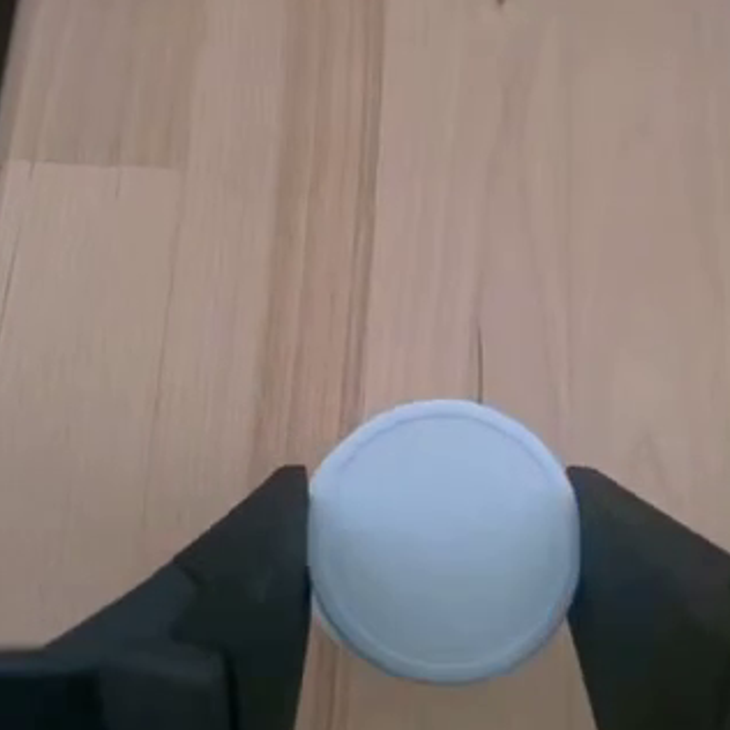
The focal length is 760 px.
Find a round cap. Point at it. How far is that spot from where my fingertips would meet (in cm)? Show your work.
Where the fingertips would meet: pixel (430, 520), depth ≈ 10.9 cm
Round cap: pixel (442, 525), depth ≈ 9.3 cm
Ahead = object depth - fingertip depth = 9.3 - 10.9 = -1.6 cm
Right of the fingertips ≈ 0.0 cm
Down from the fingertips ≈ -0.2 cm
Total distance = √(ahead² + right² + down²) = √((-1.6)² + 0.0² + (-0.2)²) = 1.6 cm
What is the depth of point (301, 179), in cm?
18.5
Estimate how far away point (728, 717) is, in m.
0.062
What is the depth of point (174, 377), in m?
0.172
